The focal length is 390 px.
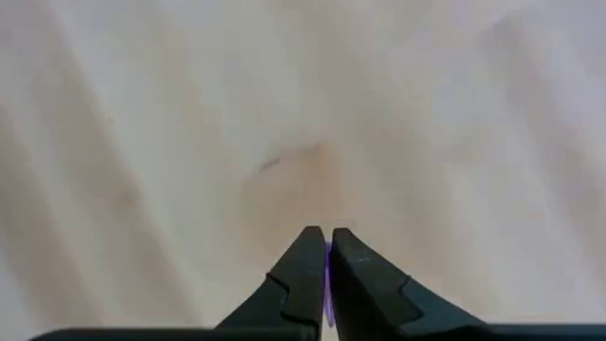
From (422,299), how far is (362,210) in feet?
0.362

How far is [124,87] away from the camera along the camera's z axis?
0.597 feet

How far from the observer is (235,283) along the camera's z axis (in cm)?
17.7

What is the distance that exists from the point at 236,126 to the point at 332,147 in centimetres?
4.5

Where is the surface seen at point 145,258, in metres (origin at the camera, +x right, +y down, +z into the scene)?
(-0.074, 0.041, 0.178)

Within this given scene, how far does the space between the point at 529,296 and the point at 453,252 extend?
39 millimetres

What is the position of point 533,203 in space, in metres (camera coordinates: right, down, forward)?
(0.104, 0.015, 0.174)

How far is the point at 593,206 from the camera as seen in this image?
6.83 inches

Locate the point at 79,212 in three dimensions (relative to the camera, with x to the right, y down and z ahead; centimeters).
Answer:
(-10.6, 2.0, 18.0)

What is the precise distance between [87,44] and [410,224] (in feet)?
0.566

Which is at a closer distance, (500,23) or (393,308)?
(393,308)

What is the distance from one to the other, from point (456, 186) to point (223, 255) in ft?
0.363

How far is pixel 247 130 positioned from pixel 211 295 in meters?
0.078

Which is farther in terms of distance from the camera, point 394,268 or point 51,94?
point 51,94

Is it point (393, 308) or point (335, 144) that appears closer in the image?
point (393, 308)

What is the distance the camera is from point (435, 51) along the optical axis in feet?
0.585

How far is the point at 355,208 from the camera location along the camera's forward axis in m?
0.177

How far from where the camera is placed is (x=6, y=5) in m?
0.185

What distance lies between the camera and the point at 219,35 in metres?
0.182

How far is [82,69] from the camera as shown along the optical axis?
0.600 ft

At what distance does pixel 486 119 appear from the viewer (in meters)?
0.176
